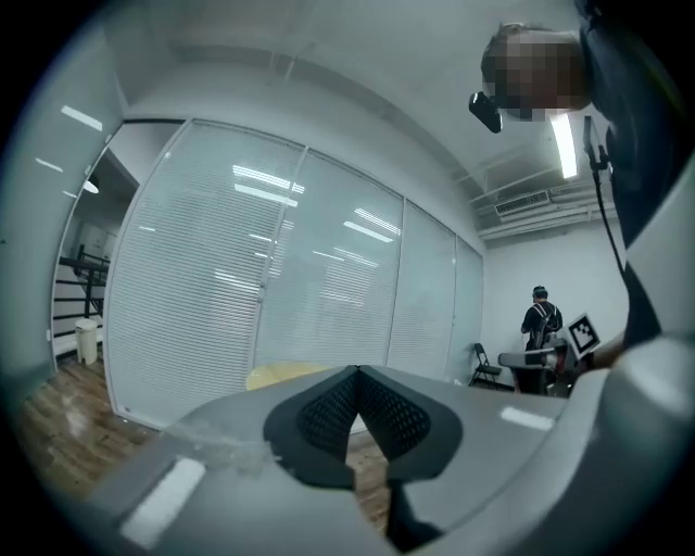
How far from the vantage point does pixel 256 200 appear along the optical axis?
1019 millimetres

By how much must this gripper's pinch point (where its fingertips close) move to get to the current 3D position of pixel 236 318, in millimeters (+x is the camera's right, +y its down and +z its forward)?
(-755, 199, 807)

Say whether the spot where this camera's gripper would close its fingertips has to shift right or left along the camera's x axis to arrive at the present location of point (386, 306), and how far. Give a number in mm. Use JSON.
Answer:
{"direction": "right", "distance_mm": 308}

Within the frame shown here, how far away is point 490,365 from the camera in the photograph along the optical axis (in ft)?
7.008

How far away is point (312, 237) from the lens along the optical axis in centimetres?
120.7

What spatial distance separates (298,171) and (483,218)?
10.983 feet

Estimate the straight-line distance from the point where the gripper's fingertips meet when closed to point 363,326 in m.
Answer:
1.285

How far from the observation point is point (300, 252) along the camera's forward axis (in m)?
1.157

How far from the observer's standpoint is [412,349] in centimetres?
158.2

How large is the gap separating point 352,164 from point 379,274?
1.083 meters

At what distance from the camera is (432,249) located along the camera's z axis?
1867mm

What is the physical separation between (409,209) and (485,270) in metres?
2.219

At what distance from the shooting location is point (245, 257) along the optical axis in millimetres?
974

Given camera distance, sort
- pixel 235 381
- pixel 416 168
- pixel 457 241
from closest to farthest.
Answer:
pixel 235 381
pixel 416 168
pixel 457 241

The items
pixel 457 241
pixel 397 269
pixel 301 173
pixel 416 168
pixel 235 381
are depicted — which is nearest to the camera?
pixel 235 381

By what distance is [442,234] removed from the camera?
2.009 meters

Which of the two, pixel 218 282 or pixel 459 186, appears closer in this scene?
pixel 218 282

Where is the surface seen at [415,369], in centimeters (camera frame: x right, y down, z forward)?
(69.6, 98.6, 159.4)

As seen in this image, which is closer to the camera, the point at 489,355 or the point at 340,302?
the point at 340,302

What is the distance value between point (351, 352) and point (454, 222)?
7.586ft

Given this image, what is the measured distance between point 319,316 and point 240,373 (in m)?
0.690

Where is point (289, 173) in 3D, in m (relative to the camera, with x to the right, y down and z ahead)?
(-0.503, -0.865, 1.139)

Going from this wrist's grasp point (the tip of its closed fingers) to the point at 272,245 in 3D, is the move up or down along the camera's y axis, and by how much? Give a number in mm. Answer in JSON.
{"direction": "up", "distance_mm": 291}

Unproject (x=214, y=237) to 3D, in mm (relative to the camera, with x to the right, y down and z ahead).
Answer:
(-908, -283, 879)

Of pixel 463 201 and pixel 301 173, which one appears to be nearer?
pixel 301 173

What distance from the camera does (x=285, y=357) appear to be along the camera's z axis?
41.10 inches

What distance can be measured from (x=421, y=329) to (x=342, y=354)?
37.10 inches
